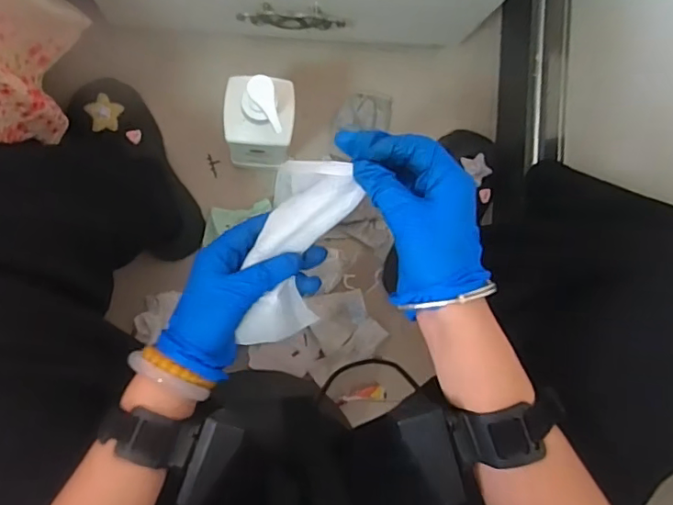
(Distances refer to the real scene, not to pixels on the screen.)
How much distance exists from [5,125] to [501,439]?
1.861 ft

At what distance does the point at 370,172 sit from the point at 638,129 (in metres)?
0.402

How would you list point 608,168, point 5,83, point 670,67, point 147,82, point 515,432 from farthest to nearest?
point 147,82, point 608,168, point 670,67, point 5,83, point 515,432

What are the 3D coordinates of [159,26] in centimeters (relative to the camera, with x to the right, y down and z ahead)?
(-25.3, -32.3, 74.0)

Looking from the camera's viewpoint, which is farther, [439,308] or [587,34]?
[587,34]

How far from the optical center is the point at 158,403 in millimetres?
368

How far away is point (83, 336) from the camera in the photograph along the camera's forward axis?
1.458ft

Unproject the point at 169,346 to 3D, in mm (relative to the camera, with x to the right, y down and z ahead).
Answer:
(-120, 67, 372)

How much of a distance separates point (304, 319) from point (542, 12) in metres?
0.608

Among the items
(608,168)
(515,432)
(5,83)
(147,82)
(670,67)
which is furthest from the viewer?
(147,82)

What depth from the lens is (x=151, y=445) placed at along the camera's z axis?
1.178ft

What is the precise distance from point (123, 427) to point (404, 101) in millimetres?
681

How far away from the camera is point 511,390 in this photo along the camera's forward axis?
0.346 meters

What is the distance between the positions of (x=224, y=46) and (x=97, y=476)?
0.608m

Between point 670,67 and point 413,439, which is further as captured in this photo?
point 670,67

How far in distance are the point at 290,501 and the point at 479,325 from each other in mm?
237

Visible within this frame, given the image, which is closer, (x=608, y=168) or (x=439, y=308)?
(x=439, y=308)

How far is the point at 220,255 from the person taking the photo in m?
0.399

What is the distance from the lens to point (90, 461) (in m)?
0.351

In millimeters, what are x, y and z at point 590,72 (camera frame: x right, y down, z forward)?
(310, -221, 683)

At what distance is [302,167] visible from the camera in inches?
15.82

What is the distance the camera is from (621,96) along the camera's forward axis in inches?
24.98

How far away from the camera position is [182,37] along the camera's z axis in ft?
2.446
